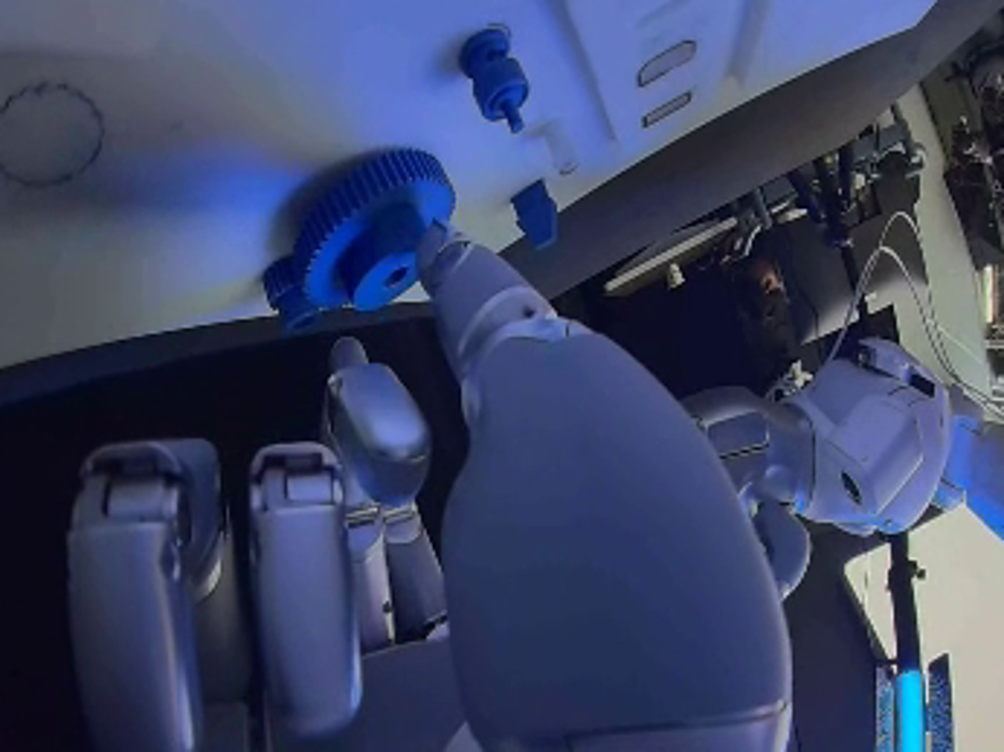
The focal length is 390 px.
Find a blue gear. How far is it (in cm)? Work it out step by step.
Location: (358, 242)
Edge pixels: (329, 306), (412, 153)
Size in pixels = sqrt((412 - 329)^2 + (306 - 153)^2) = 174 px
Physical size: about 5.3 cm
Depth = focal length * physical size / size in pixels = 390 * 5.3 / 174 = 11.9 cm
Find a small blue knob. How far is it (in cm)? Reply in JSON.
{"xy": [500, 88], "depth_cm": 8.7}
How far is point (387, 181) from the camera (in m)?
0.114
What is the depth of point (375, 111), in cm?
9.5
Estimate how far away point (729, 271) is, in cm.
159.2
